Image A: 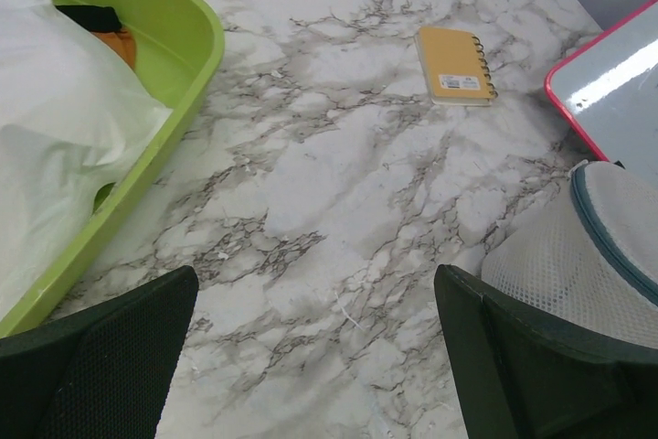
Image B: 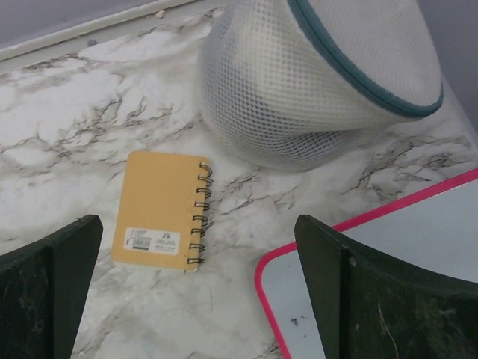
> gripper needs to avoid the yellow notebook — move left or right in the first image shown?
left
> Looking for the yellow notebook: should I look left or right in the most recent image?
left
